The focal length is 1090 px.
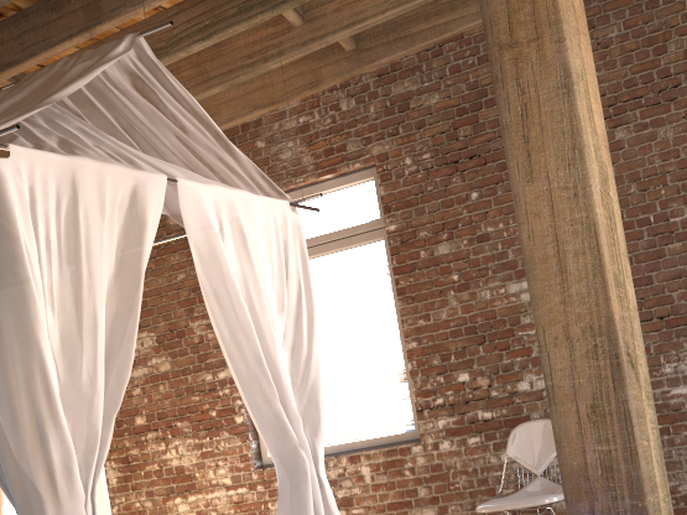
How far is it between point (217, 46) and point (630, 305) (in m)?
3.98

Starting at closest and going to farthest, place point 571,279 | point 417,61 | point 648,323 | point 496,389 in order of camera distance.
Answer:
point 571,279 < point 648,323 < point 496,389 < point 417,61

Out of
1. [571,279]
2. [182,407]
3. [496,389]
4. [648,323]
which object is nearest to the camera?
[571,279]

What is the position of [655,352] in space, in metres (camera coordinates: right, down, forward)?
(1.77, 0.53, 6.03)

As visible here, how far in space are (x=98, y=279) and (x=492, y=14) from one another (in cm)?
165

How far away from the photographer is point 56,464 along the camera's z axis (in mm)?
3626

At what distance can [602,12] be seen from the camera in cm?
635

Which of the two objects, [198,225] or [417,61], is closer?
[198,225]

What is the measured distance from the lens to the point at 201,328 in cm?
771

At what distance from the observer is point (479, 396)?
6.57 metres

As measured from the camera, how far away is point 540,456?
6152mm

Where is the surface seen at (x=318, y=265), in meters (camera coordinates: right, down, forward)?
(-0.16, 0.06, 7.36)

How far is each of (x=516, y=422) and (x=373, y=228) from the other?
1.60 meters

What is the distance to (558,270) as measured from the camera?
362cm

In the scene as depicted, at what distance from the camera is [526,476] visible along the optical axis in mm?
6375

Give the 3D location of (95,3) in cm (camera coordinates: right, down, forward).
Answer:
(-124, -127, 587)

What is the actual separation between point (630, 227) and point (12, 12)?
353 centimetres

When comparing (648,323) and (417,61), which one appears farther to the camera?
(417,61)

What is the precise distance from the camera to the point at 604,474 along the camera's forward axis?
3.48m

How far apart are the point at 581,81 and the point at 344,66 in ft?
11.8

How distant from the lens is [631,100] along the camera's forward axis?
6220 mm

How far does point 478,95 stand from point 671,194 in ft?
4.50

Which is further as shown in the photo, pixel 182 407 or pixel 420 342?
pixel 182 407
